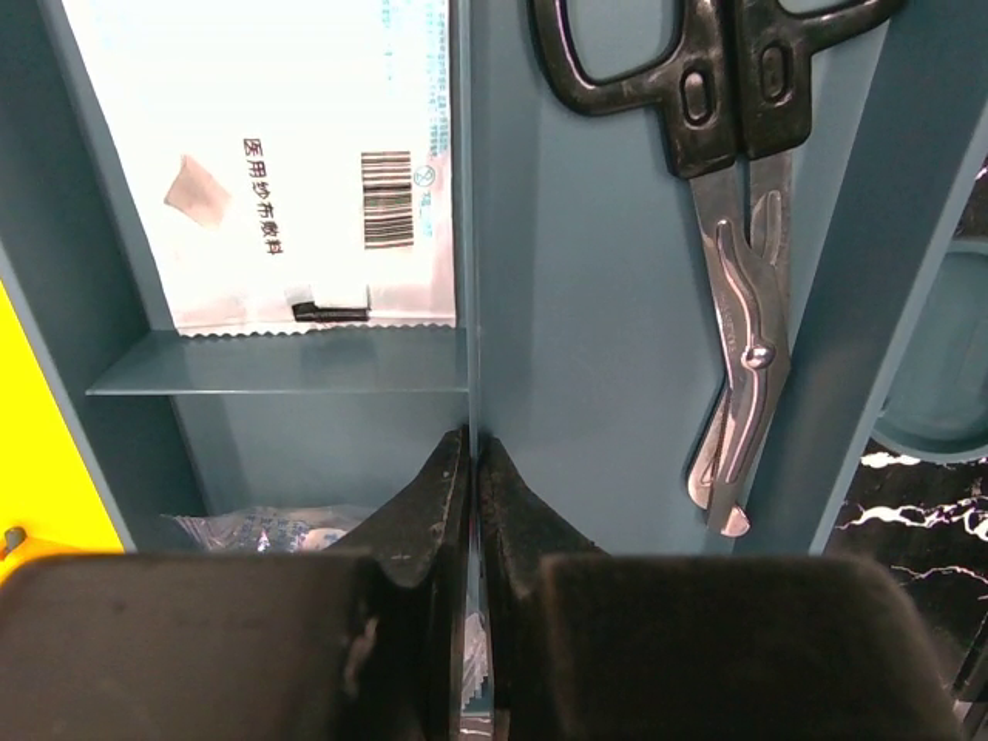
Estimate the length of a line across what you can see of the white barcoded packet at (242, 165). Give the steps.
Actual size ≈ 6.3 cm
Edge pixels: (122, 168), (449, 160)
Size in pixels = √((449 - 122)² + (168 - 160)²) = 327 px
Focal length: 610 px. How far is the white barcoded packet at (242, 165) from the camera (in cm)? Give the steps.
Distance from the camera = focal length · actual size / size in pixels = 610 · 6.3 / 327 = 11.8 cm
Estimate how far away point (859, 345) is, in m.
0.115
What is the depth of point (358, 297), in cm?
12.7
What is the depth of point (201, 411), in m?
0.146
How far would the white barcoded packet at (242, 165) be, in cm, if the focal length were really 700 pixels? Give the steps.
Distance from the camera = focal length · actual size / size in pixels = 700 · 6.3 / 327 = 13.5 cm
